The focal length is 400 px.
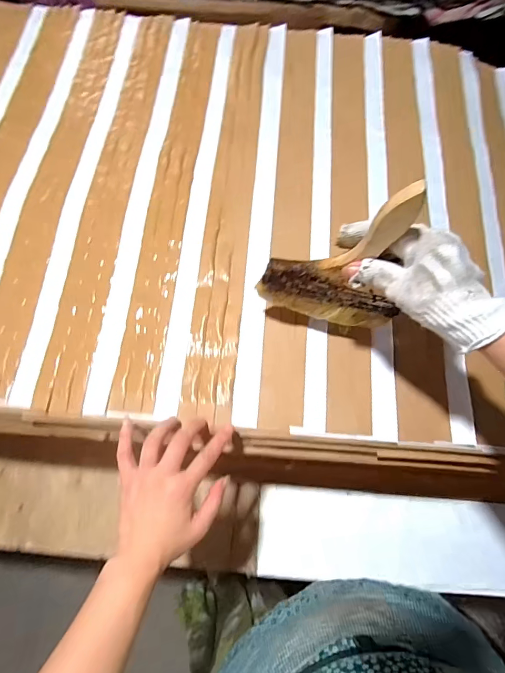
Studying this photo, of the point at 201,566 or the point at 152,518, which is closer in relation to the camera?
the point at 152,518

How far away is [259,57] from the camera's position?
671mm

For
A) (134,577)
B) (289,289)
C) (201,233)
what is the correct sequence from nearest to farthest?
(134,577) → (289,289) → (201,233)

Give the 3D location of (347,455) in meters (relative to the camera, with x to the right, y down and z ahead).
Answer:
(0.117, 0.147, 0.489)

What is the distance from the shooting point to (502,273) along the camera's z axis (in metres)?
0.568

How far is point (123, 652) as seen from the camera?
324 millimetres

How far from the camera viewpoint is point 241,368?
490 mm

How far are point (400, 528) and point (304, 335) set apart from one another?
1.313 feet

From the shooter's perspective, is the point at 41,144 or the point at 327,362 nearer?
the point at 327,362

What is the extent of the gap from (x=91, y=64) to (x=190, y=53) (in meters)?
0.164

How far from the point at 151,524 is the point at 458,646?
13.20 inches

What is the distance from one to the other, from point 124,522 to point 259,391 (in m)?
0.198

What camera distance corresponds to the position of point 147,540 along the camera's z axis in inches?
14.51

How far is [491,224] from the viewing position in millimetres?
595

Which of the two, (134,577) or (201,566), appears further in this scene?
(201,566)

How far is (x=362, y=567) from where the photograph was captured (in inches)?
26.64

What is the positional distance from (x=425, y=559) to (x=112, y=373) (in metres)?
0.568

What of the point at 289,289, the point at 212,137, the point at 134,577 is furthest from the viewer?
the point at 212,137

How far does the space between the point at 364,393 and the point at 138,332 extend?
289mm

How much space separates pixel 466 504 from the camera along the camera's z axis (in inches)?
26.75

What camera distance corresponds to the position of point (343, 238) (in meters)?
0.371

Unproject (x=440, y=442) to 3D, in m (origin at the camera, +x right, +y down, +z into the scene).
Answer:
(0.219, 0.124, 0.463)

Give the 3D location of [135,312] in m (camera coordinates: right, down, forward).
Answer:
(-0.150, -0.031, 0.513)
